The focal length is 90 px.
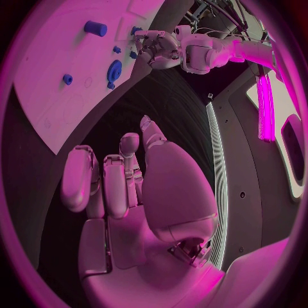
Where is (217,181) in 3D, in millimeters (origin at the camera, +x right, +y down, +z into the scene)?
(1117, 382, 1201)

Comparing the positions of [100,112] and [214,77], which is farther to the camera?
[214,77]

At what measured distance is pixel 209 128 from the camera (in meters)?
1.973

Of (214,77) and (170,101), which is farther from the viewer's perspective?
(214,77)

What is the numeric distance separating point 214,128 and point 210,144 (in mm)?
549

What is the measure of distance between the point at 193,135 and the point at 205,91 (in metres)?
2.343

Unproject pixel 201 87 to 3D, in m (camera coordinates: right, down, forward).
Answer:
(1.790, -1.946, 2.490)

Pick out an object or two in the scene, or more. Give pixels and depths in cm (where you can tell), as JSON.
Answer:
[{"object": "gear", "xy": [114, 70], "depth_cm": 19.1}, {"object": "board", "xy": [45, 96]}]

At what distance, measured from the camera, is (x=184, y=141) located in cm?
112.4

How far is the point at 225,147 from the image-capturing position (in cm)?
139.4

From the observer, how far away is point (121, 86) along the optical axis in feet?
1.101

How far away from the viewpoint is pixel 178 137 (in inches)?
41.90

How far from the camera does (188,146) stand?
3.729ft

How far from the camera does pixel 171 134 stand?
1.007 meters

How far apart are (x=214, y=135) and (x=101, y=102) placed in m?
2.247

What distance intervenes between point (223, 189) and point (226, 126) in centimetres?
127.9

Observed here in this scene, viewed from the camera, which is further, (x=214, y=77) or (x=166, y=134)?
(x=214, y=77)

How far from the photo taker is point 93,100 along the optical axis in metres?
0.203
